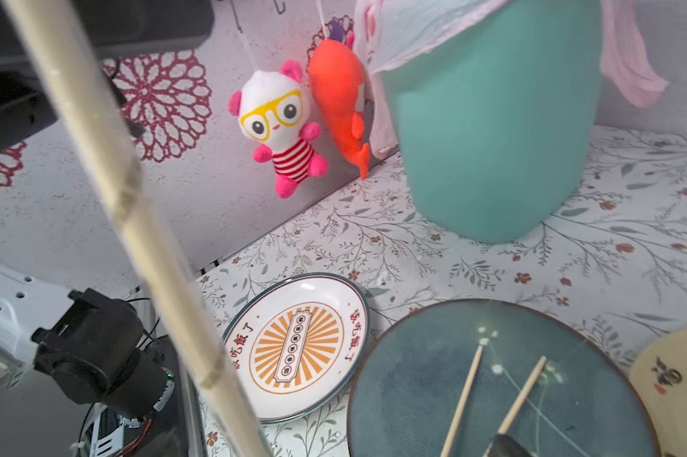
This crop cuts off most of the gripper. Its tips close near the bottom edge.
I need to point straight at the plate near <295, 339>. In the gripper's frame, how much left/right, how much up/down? Left 5.2 cm and down 16.1 cm
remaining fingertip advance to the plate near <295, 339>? Approximately 26.2 cm
